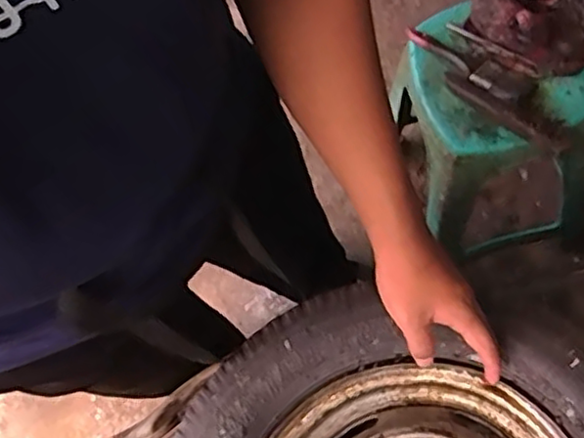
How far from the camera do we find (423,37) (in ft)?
3.059

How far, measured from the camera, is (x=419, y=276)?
0.493 m

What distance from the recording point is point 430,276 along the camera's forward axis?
0.495 metres

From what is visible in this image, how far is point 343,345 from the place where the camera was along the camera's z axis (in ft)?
2.015

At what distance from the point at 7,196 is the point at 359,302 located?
390 millimetres

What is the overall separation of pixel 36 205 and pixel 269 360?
353mm

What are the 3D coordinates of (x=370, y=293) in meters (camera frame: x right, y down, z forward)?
(0.079, 0.073, 0.631)

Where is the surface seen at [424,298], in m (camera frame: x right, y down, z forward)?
(0.104, 0.062, 0.494)

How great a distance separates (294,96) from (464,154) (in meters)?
0.484

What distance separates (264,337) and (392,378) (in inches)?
5.11

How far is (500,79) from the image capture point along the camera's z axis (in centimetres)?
89.8

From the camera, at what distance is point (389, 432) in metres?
0.584

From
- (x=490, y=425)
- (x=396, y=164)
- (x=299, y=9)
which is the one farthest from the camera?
(x=490, y=425)

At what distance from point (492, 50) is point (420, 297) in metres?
0.553

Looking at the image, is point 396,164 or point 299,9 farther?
point 396,164

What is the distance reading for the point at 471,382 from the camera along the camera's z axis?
58.7 centimetres

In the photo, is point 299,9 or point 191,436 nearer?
point 299,9

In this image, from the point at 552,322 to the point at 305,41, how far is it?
1.127 feet

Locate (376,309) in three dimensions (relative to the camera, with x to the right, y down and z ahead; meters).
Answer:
(0.084, 0.088, 0.623)

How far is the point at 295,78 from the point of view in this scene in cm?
44.8

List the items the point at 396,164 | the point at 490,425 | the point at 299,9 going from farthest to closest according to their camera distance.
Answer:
the point at 490,425 > the point at 396,164 > the point at 299,9

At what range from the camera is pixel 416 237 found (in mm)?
494

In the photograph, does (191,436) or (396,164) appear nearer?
(396,164)
